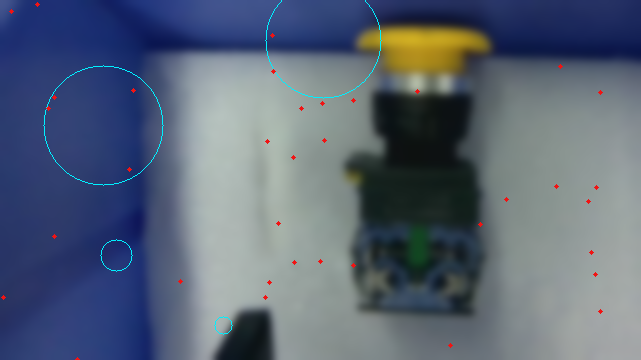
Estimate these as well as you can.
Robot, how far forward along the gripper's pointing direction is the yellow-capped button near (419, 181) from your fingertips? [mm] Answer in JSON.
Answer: {"value_mm": 31}
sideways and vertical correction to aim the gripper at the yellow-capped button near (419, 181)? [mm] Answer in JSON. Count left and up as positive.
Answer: {"left_mm": 9, "up_mm": 30}
